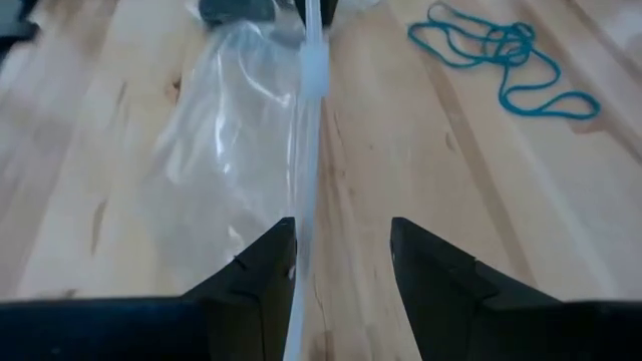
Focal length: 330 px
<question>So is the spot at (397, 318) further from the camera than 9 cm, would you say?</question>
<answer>Yes.</answer>
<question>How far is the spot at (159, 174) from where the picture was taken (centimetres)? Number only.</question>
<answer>24.3</answer>
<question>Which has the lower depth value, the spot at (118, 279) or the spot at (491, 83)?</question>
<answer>spot at (118, 279)</answer>
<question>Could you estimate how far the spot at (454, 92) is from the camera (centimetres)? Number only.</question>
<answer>27.0</answer>
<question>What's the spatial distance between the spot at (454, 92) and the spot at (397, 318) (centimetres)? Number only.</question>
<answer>18.7</answer>
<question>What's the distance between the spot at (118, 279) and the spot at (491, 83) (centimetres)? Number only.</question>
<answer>31.5</answer>
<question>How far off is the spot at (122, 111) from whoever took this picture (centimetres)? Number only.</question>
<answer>28.0</answer>
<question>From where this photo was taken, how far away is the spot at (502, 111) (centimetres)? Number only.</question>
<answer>25.7</answer>
